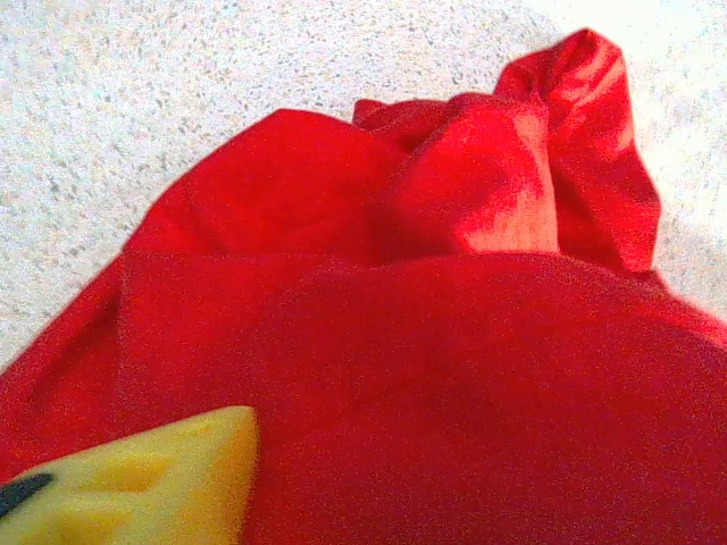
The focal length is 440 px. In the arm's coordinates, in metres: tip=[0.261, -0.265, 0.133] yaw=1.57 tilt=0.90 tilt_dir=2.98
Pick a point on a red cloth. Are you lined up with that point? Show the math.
Red cloth: pixel (258, 300)
Going straight down, the gripper lands at: (369, 434)
Gap right in the picture ≈ -0.028 m
Gap up in the picture ≈ 0.037 m
Picture right, in the arm's axes = (cos(yaw), sin(yaw)) = (cos(1.57), sin(1.57)) = (0.001, 1.000)
Picture up, in the arm's axes = (-sin(yaw), cos(yaw)) = (-1.000, 0.001)
Move = gap right × picture right + gap up × picture up = -0.028 × (0.001, 1.000) + 0.037 × (-1.000, 0.001) = (-0.037, -0.028) m
Target = tip + move = (0.261, -0.265) + (-0.037, -0.028) = (0.224, -0.293) m
Length of the move = √((-0.037)² + (-0.028)²) = 0.046 m
Lined up (within 0.02 m)? 0.046 ≥ 0.02, so no
